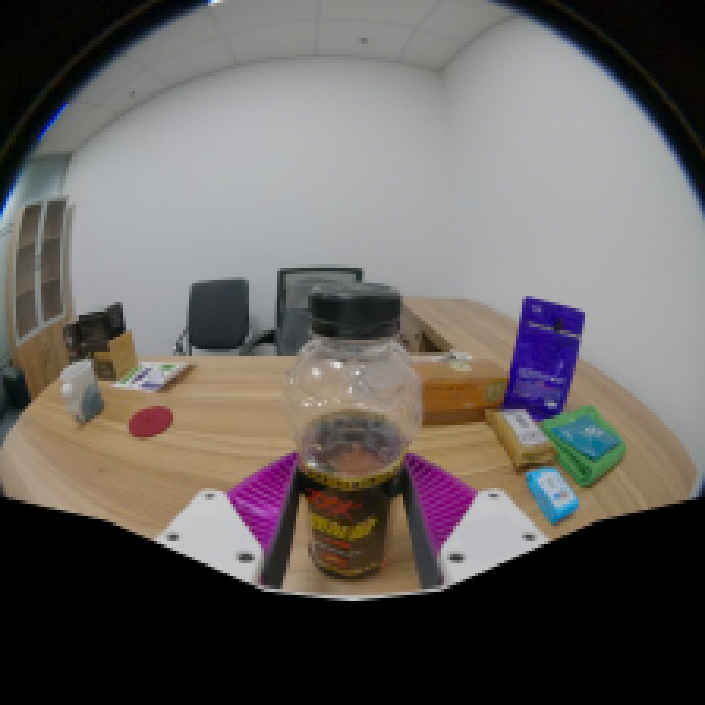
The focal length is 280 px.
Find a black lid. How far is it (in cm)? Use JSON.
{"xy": [350, 313], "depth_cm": 10.7}
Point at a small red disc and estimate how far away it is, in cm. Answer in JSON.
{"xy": [146, 420], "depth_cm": 34.9}
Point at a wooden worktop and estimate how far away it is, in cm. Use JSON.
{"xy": [190, 442], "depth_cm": 32.5}
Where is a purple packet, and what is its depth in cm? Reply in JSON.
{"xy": [546, 354], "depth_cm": 37.4}
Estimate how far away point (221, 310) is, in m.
1.387
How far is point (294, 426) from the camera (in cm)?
12.4
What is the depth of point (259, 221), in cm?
149.5
